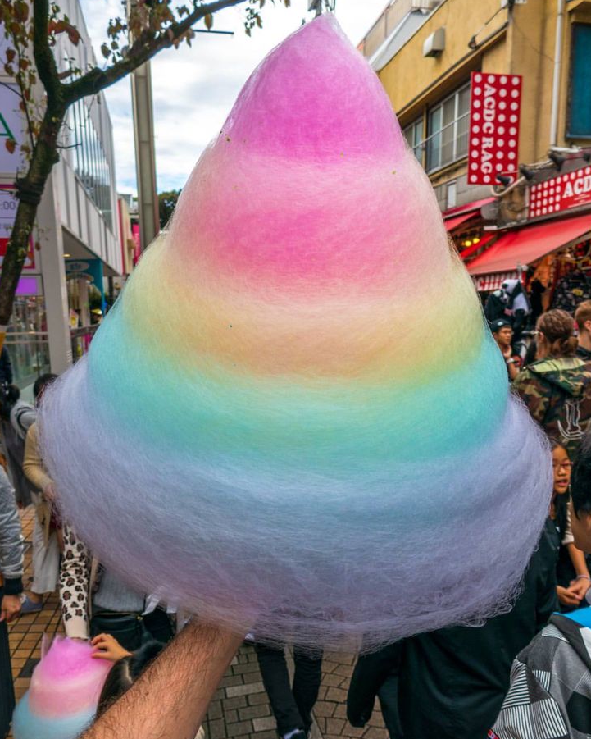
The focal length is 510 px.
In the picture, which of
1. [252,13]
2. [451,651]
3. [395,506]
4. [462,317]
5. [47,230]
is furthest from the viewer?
[47,230]

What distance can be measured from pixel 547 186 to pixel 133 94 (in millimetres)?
6579

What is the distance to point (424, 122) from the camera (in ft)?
45.4

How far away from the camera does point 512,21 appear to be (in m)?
9.25

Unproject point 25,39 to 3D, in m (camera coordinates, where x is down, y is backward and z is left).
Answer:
(-1.82, -2.83, 1.49)

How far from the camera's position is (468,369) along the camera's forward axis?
0.92 m

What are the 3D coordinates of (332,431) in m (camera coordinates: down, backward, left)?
(0.09, -0.79, -0.06)

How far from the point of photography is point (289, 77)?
914mm

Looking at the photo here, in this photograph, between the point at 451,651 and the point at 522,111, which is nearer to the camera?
the point at 451,651

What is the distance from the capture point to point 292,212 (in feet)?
2.75

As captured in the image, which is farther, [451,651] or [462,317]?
[451,651]

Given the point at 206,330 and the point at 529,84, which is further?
the point at 529,84

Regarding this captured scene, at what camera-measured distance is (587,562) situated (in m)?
2.66

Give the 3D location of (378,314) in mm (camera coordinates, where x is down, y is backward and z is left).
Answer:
(-89, -831, -134)

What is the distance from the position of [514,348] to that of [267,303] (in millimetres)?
5526

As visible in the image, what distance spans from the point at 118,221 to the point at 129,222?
16.8 metres

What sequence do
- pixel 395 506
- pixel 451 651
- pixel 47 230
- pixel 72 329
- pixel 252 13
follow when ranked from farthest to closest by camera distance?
pixel 72 329 → pixel 47 230 → pixel 252 13 → pixel 451 651 → pixel 395 506

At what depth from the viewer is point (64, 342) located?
6.40 metres

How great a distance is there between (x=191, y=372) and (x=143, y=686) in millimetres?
526

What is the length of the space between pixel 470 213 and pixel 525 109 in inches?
81.8

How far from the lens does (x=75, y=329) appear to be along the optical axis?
30.1 ft

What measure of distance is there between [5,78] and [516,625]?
642 centimetres

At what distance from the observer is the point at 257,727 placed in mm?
2751
